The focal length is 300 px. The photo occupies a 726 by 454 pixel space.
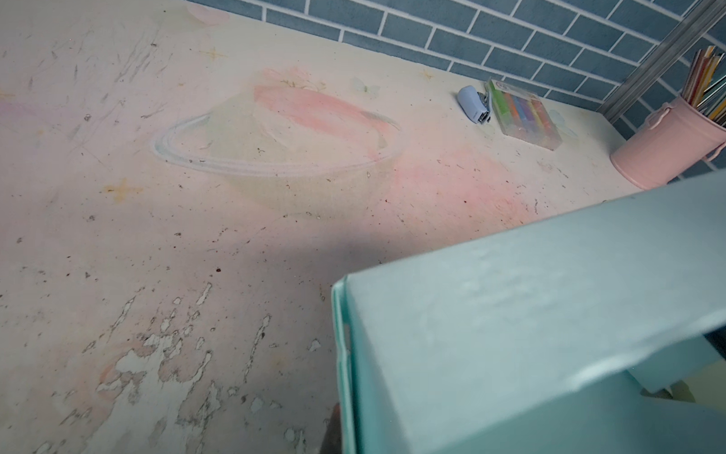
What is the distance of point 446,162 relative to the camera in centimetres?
39.6

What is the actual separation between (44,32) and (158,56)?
0.328 ft

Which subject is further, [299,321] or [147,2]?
[147,2]

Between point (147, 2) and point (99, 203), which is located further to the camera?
point (147, 2)

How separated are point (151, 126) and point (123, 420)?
232mm

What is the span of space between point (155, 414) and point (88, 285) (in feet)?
0.30

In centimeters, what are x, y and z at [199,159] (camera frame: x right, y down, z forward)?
(-14.9, -5.7, 27.6)

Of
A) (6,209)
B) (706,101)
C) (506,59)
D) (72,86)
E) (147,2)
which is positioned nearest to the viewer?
(6,209)

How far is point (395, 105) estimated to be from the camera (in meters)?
0.44

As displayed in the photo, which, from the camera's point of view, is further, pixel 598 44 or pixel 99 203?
pixel 598 44

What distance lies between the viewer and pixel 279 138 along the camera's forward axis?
32.5cm

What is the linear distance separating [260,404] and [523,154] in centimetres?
47.2

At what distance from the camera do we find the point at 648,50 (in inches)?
25.75

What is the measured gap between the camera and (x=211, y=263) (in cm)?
22.3

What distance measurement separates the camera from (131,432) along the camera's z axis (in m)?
0.15

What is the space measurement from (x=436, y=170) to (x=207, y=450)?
33.0cm

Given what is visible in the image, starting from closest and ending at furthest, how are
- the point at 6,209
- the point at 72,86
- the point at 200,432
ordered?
1. the point at 200,432
2. the point at 6,209
3. the point at 72,86

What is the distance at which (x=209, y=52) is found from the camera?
1.239ft

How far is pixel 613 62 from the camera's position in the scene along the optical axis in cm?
66.2

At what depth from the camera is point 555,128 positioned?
520 millimetres

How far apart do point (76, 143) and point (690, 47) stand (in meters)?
0.98

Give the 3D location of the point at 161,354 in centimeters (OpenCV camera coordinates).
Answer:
(-12.3, 7.2, 18.0)

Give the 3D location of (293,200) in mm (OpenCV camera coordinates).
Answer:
(-65, -22, 281)
